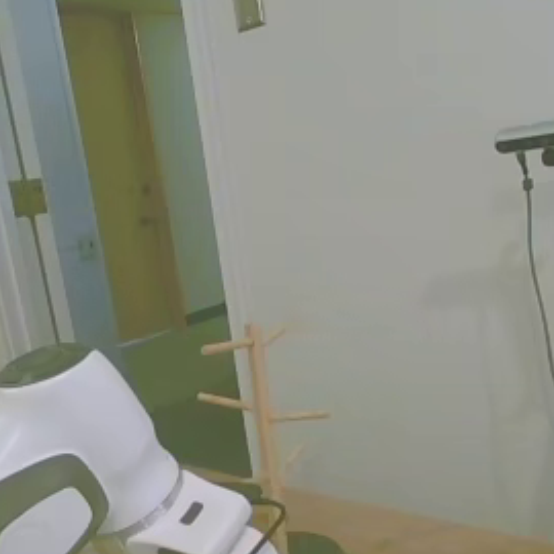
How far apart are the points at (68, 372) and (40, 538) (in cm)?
11.0
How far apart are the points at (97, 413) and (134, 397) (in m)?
0.04
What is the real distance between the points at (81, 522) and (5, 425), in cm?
8.1
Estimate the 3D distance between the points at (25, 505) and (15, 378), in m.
0.09
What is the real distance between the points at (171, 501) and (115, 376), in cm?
10.3
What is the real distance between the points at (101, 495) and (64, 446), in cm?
4.2
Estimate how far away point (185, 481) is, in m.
0.62
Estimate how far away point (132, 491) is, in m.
0.58
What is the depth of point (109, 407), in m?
0.56
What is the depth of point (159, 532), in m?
0.59
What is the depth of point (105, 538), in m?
0.59
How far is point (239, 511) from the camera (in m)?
0.59
